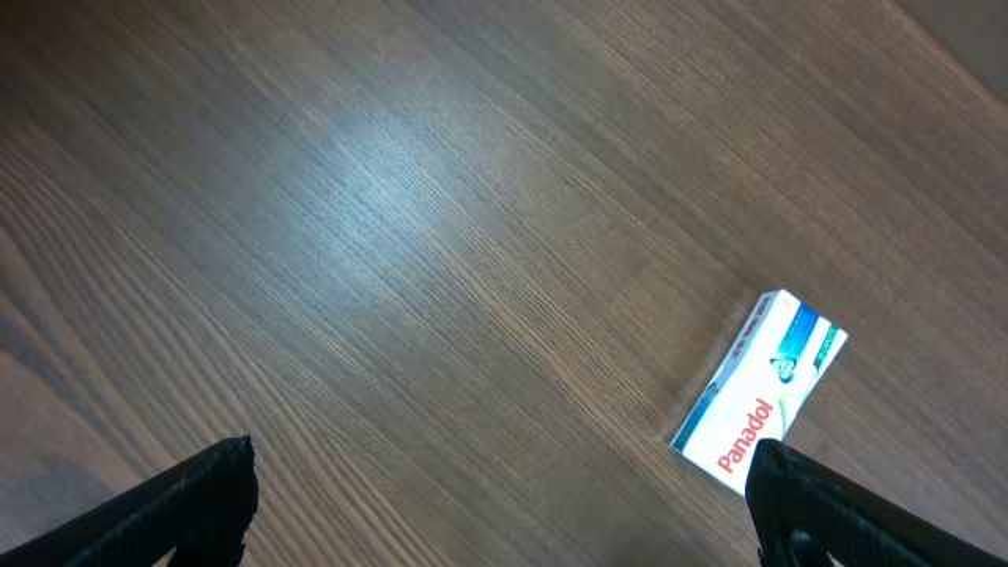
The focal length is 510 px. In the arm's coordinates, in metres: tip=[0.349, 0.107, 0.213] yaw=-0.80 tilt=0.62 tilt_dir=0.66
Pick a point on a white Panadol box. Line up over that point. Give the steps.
White Panadol box: pixel (785, 347)
Where the gripper would land: (473, 394)
Offset right in the image ≈ 0.187 m
Offset up in the image ≈ 0.030 m
Image right, in the arm's axes = (cos(yaw), sin(yaw)) = (cos(-0.80), sin(-0.80)) = (0.697, -0.717)
Image up, in the arm's axes = (-sin(yaw), cos(yaw)) = (0.717, 0.697)
Move = offset right × image right + offset up × image up = 0.187 × (0.697, -0.717) + 0.030 × (0.717, 0.697) = (0.152, -0.113) m
Target = tip + move = (0.349, 0.107) + (0.152, -0.113) = (0.501, -0.006) m
Distance to move = √(0.152² + (-0.113)²) = 0.189 m
Lined up to begin with (within 0.02 m)? 0.189 ≥ 0.02, so no
